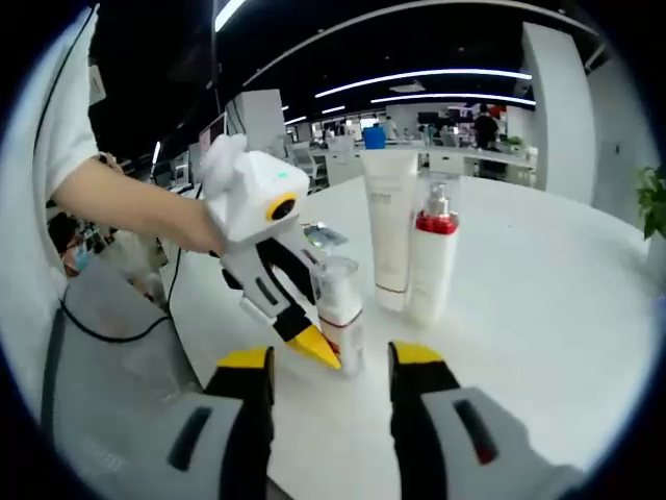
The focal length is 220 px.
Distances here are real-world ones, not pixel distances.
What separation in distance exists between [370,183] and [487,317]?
214 millimetres

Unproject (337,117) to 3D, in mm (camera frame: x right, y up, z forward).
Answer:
(177, 3444, 4999)

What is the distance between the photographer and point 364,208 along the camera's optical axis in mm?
612

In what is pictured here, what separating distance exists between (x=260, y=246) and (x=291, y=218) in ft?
0.121

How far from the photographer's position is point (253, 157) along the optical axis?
0.140 metres

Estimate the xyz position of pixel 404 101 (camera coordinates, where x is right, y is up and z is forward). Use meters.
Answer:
(1.850, 3.702, 4.373)

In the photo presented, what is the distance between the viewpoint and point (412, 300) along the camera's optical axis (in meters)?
0.224

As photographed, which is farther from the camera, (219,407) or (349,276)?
(349,276)

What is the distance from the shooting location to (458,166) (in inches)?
73.11

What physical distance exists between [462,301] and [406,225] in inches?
5.58

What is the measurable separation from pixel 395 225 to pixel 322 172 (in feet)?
11.463

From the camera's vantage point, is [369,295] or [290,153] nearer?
[369,295]

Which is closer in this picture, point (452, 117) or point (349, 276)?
point (349, 276)

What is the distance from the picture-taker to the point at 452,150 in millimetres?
2182

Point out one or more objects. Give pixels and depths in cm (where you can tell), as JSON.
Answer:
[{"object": "tall white tube", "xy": [390, 225], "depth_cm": 21.0}, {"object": "white bench", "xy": [540, 291]}, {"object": "red-collared pump bottle", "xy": [432, 259], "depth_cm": 18.3}]

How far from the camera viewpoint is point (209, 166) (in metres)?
0.121

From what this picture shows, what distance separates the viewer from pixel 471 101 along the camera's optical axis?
11.452 ft

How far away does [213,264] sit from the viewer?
0.450 metres
